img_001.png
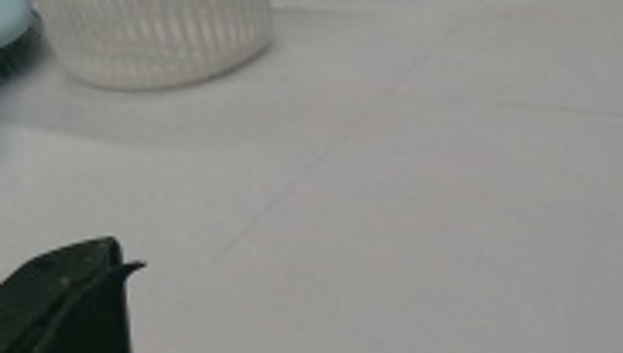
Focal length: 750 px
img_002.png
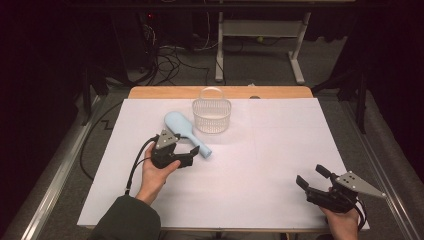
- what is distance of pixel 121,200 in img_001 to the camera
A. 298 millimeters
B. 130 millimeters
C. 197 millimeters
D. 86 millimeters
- A
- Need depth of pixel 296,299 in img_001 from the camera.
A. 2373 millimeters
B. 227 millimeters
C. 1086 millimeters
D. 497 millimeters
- B
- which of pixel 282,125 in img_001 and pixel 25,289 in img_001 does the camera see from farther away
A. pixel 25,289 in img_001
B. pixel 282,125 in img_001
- B
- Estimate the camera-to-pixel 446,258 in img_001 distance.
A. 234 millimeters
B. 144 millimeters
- A
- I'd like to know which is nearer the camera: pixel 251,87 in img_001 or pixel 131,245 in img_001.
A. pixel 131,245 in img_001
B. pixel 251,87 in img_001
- A
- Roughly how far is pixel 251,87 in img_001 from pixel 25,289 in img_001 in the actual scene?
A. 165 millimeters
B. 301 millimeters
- B
